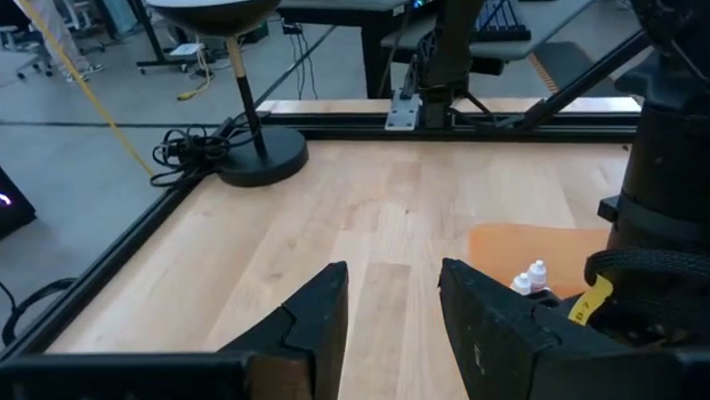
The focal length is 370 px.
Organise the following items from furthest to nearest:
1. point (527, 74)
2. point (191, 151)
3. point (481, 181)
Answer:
1. point (527, 74)
2. point (191, 151)
3. point (481, 181)

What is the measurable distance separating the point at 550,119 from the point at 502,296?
0.628 metres

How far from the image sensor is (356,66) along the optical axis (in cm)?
368.1

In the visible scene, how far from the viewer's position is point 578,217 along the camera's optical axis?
1.452 ft

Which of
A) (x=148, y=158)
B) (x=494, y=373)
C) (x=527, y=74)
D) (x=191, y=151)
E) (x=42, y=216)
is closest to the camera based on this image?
(x=494, y=373)

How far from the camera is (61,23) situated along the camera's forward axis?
4.264m

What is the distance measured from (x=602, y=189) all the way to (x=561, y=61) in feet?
10.885

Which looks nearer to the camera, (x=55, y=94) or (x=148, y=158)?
(x=148, y=158)

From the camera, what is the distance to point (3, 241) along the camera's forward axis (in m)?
1.994

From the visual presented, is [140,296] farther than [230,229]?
No

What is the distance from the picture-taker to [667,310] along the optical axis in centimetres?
18.7

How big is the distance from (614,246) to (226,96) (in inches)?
147.07

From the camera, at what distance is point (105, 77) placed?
4477 millimetres

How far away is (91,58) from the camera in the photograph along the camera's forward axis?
503.6 cm

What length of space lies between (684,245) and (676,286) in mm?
23

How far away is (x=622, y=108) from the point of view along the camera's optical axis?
0.648m

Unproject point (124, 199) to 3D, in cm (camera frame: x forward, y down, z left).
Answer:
(222.1, -0.3, 138.6)

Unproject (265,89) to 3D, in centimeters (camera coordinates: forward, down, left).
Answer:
(344.9, -102.3, 83.1)

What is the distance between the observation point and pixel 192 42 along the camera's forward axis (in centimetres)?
468.9

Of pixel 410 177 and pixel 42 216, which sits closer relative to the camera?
pixel 410 177

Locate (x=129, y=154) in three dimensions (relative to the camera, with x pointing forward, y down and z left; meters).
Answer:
(2.712, -0.331, 1.656)

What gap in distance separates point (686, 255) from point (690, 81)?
0.260 ft

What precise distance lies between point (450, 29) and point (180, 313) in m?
0.468
